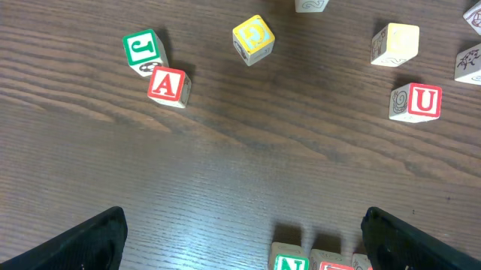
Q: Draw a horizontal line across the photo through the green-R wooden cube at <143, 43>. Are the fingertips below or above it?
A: In the photo, the fingertips are below the green-R wooden cube at <143, 43>.
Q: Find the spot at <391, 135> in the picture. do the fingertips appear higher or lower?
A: In the picture, the fingertips appear lower than the spot at <391, 135>.
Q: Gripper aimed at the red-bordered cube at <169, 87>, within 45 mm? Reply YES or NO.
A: NO
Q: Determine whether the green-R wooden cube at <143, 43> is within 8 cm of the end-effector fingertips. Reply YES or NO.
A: NO
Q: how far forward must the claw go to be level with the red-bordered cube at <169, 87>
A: About 15 cm along the axis.
